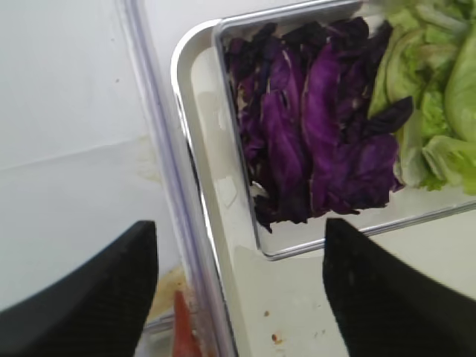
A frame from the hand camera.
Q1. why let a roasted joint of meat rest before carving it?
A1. Resting helps the meat hold on to its juices, so less runs out when you carve it.

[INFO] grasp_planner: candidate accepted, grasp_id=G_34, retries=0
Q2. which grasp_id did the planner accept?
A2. The accepted grasp_id is G_34.

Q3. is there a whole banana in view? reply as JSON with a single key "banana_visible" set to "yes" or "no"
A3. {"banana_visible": "no"}

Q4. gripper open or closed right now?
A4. open

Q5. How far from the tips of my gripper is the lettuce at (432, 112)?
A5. The lettuce at (432, 112) is located 18.1 cm from the end effector's fingertips.

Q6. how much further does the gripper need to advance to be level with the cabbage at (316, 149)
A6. Moving straight along its axis, the tool tip reaches the level of the cabbage at (316, 149) after 9.9 cm.

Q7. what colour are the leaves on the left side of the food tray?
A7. dark purple

